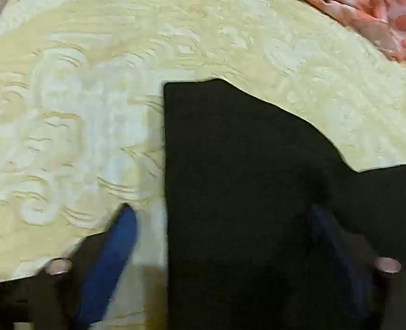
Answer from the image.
Question: So how far is the bed near (73, 90) from the black pants near (254, 203) (centimetres)?
Answer: around 10.7 cm

Question: So how far is the spot at (186, 102) from the spot at (149, 189) (centimetres)?
Answer: around 4.6 cm

Question: So how far is the spot at (146, 136) from the spot at (303, 327) (centimetres)?
Answer: around 11.6 cm

Question: So how far is the spot at (220, 88) from the spot at (201, 186) (centimetres)?
Answer: around 5.4 cm

Question: How far is the black pants near (254, 203) from me, looking through this camera (centimetres)?
Answer: around 12.2 cm

Question: Where along the depth axis is the bed near (73, 90), counting from the camera (centimetres)?
Answer: around 14.1 cm

Question: Which object has the greater depth, the spot at (201, 186) or the spot at (146, 136)?
Answer: the spot at (146, 136)

